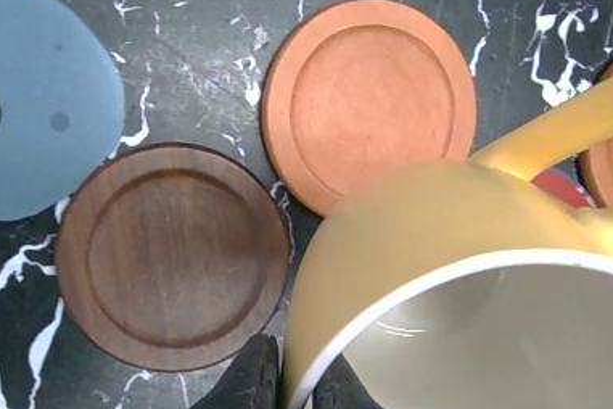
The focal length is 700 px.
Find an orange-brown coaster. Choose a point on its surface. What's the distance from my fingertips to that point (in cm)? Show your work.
Where the fingertips would meet: at (294, 357), depth ≈ 14.9 cm
Orange-brown coaster: at (367, 99), depth ≈ 27.8 cm
Forward = object depth - fingertip depth = 27.8 - 14.9 = 12.9 cm
Right of the fingertips ≈ 2.7 cm
Down from the fingertips ≈ -8.7 cm
Distance = sqrt(forward^2 + right^2 + down^2) = sqrt(12.9^2 + 2.7^2 + (-8.7)^2) = 15.8 cm
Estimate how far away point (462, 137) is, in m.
0.289
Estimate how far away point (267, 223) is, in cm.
27.6
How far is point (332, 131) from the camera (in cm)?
27.7
